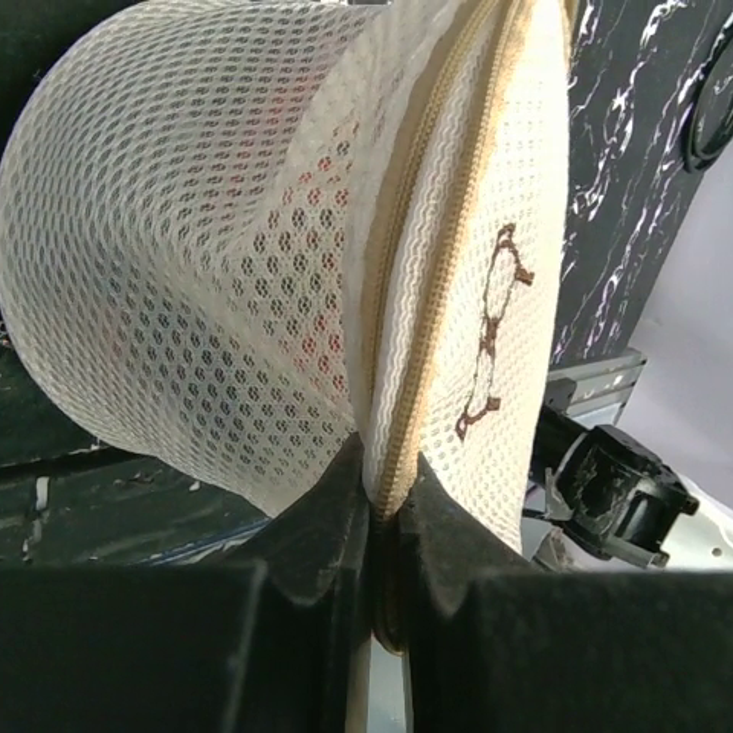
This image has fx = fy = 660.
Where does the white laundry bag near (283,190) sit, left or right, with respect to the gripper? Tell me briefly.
Confirmed: left.

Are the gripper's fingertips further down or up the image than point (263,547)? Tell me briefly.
The gripper's fingertips are further up in the image.

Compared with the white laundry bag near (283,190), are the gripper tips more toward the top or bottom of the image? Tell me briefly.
The gripper tips are nearer the bottom of the image than the white laundry bag near (283,190).

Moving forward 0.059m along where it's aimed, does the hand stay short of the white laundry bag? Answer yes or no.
No.

